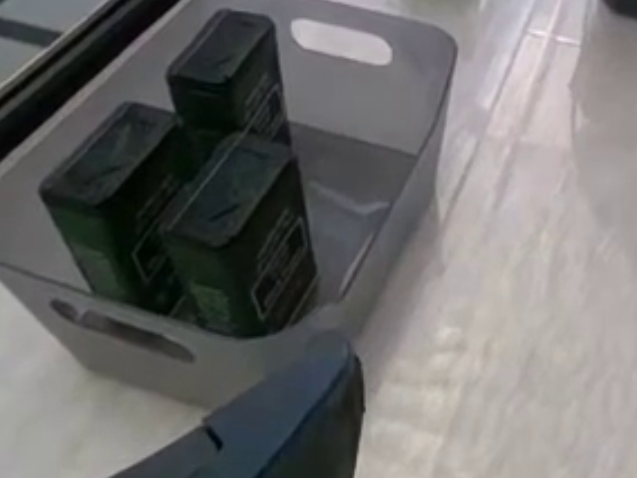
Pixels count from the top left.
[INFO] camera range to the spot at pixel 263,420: 7.7 centimeters
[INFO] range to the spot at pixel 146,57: 35.8 centimeters
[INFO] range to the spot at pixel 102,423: 32.5 centimeters
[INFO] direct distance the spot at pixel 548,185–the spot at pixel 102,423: 25.1 centimeters
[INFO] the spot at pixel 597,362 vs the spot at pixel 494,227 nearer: The spot at pixel 597,362
